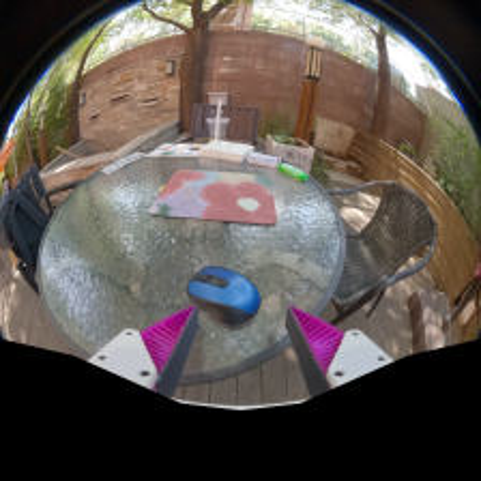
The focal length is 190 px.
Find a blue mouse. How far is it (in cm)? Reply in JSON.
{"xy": [226, 295], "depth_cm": 20.6}
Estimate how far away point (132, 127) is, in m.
2.63
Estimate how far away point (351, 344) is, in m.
0.08
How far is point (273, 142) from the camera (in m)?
1.60
